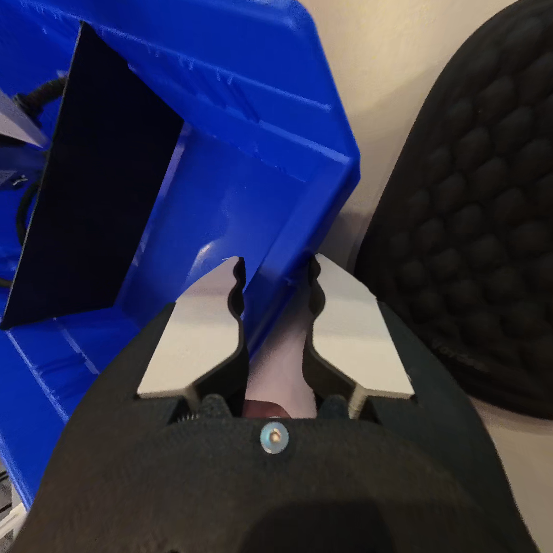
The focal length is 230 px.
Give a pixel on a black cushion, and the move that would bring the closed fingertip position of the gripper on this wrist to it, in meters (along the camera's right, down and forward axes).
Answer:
(479, 224), offset (0.094, -0.014, -0.034)

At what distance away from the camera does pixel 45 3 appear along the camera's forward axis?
0.447 feet

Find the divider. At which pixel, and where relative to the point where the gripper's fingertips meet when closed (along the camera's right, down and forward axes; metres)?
(90, 185), offset (-0.129, -0.052, 0.017)

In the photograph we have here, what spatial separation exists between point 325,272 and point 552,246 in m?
0.096

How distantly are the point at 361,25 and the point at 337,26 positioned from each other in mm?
15

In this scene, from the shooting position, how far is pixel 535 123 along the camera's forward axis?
0.101 m

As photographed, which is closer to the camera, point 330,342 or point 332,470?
point 332,470

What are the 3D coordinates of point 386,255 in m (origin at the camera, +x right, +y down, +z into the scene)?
(0.059, -0.011, 0.125)

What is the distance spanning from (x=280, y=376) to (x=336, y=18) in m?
0.242

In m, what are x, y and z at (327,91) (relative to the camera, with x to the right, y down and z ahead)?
(0.016, -0.059, 0.075)

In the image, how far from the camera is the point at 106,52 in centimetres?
13.4

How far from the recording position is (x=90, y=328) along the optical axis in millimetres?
197

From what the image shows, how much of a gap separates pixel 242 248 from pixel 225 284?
0.079 m

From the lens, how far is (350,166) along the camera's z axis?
4.00 inches

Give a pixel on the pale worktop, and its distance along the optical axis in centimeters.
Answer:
[373,75], 14.2 centimeters

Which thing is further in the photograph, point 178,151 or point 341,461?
point 178,151

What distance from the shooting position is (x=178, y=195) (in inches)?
7.86

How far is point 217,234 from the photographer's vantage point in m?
0.184

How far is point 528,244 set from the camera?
0.101 metres

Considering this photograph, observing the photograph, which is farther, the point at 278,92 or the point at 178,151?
the point at 178,151
